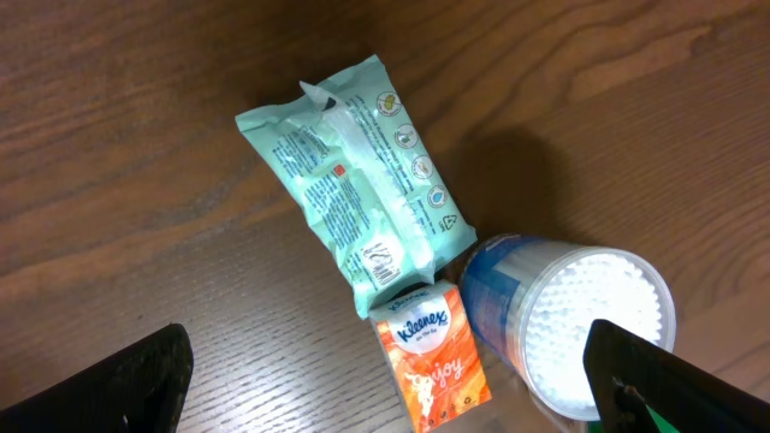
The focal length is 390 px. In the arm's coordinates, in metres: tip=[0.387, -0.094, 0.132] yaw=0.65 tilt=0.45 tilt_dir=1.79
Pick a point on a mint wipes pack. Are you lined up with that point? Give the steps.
Mint wipes pack: at (335, 140)
Going straight down, the gripper lands at: (337, 272)
Error right in the picture ≈ -0.003 m
Error up in the picture ≈ 0.071 m
Picture right, in the arm's axes = (cos(yaw), sin(yaw)) = (cos(0.65), sin(0.65)) = (0.796, 0.605)
Picture up, in the arm's axes = (-sin(yaw), cos(yaw)) = (-0.605, 0.796)
Move = error right * picture right + error up * picture up = -0.003 * (0.796, 0.605) + 0.071 * (-0.605, 0.796) = (-0.045, 0.055) m
Goal = tip + move = (0.387, -0.094) + (-0.045, 0.055) = (0.342, -0.039) m
Distance to move = sqrt((-0.045)^2 + 0.055^2) = 0.071 m
Lined up (within 0.02 m)? 0.071 >= 0.02, so no
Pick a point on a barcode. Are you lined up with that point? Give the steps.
Barcode: at (378, 257)
Going straight down, the gripper lands at: (337, 272)
Error right in the picture ≈ 0.022 m
Error up in the picture ≈ 0.008 m
Picture right, in the arm's axes = (cos(yaw), sin(yaw)) = (cos(0.65), sin(0.65)) = (0.796, 0.605)
Picture up, in the arm's axes = (-sin(yaw), cos(yaw)) = (-0.605, 0.796)
Move = error right * picture right + error up * picture up = 0.022 * (0.796, 0.605) + 0.008 * (-0.605, 0.796) = (0.013, 0.020) m
Goal = tip + move = (0.387, -0.094) + (0.013, 0.020) = (0.400, -0.074) m
Distance to move = sqrt(0.013^2 + 0.020^2) = 0.024 m
Lined up (within 0.02 m)? 0.024 >= 0.02, so no
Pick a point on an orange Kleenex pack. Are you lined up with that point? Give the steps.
Orange Kleenex pack: at (421, 320)
Going straight down, the gripper lands at: (337, 272)
Error right in the picture ≈ 0.046 m
Error up in the picture ≈ -0.026 m
Picture right, in the arm's axes = (cos(yaw), sin(yaw)) = (cos(0.65), sin(0.65)) = (0.796, 0.605)
Picture up, in the arm's axes = (-sin(yaw), cos(yaw)) = (-0.605, 0.796)
Move = error right * picture right + error up * picture up = 0.046 * (0.796, 0.605) + (-0.026) * (-0.605, 0.796) = (0.052, 0.007) m
Goal = tip + move = (0.387, -0.094) + (0.052, 0.007) = (0.439, -0.087) m
Distance to move = sqrt(0.052^2 + 0.007^2) = 0.052 m
Lined up (within 0.02 m)? 0.052 >= 0.02, so no
